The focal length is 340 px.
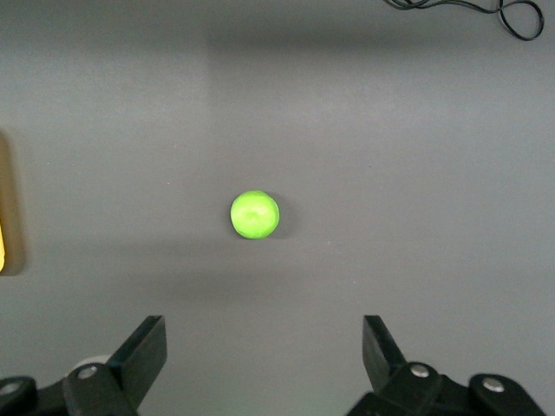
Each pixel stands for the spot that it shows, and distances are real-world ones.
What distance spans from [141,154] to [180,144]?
0.07 m

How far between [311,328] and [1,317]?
1.896 feet

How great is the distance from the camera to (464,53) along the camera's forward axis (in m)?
0.53

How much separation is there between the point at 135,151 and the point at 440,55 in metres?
0.52

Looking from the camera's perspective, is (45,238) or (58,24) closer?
(58,24)

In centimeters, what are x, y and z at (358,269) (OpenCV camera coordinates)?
(13.9, 10.6, 59.2)

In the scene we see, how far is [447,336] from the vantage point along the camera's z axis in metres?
0.61

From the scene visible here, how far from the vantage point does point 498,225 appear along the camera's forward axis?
574 millimetres

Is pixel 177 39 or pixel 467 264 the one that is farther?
pixel 467 264

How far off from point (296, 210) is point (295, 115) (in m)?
0.16

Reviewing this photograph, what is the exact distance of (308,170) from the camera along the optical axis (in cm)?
56.3

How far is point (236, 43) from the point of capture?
530mm

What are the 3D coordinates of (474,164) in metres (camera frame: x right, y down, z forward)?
(0.326, -0.075, 0.556)

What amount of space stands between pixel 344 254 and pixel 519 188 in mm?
315

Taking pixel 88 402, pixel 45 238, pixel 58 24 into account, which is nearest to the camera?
pixel 88 402

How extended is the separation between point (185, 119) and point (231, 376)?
47.9 centimetres

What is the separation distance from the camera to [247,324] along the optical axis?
2.017 feet

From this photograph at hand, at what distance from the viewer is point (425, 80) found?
53.5 centimetres

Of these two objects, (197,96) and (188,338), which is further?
(188,338)

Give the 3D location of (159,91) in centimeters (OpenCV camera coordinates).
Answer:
(-19.7, -19.2, 54.4)

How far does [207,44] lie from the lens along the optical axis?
0.53 metres

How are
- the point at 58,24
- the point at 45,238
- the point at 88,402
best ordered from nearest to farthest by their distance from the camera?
the point at 88,402
the point at 58,24
the point at 45,238

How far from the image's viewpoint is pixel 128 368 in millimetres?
117
